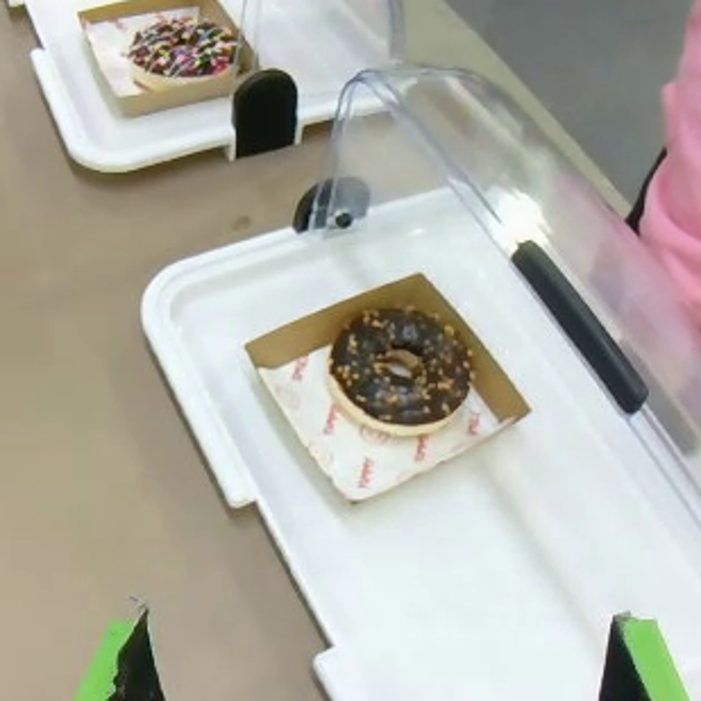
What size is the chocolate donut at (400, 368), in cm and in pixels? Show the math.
Real span ≈ 9.1 cm
Opposite edges: (330, 372), (470, 372)
Span in pixels = 470 − 330 = 140 px
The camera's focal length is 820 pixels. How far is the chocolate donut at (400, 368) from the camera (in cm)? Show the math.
Depth = focal length × real span ÷ span in pixels = 820 × 9.1 ÷ 140 = 53.3 cm
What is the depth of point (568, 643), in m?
0.477
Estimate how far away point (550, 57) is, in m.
2.349
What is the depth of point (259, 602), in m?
0.467
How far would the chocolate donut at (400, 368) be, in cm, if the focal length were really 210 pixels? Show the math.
Depth = focal length × real span ÷ span in pixels = 210 × 9.1 ÷ 140 = 13.7 cm
